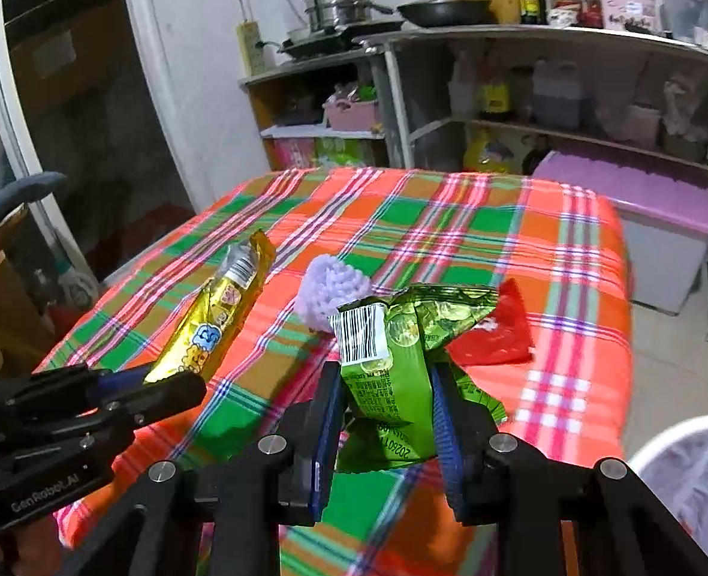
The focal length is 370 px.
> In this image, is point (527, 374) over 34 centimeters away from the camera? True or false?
false
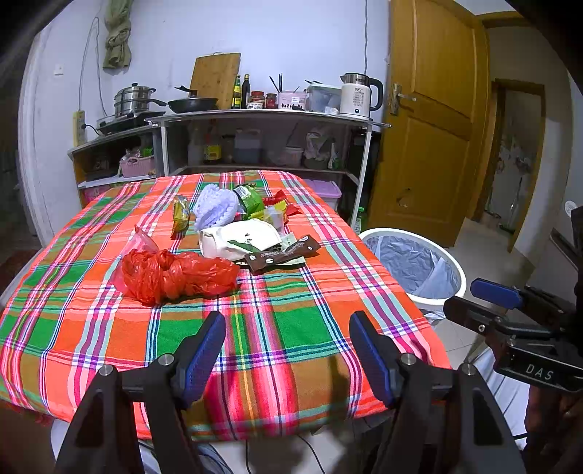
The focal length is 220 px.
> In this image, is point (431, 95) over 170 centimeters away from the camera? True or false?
false
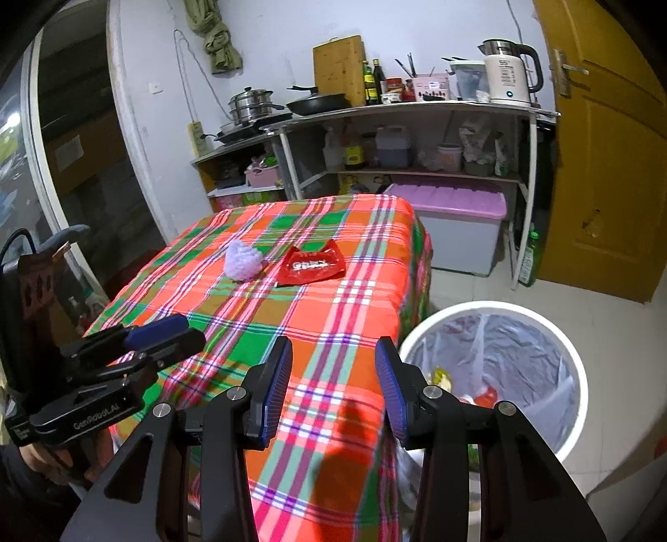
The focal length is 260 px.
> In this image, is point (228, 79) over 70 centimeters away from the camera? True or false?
true
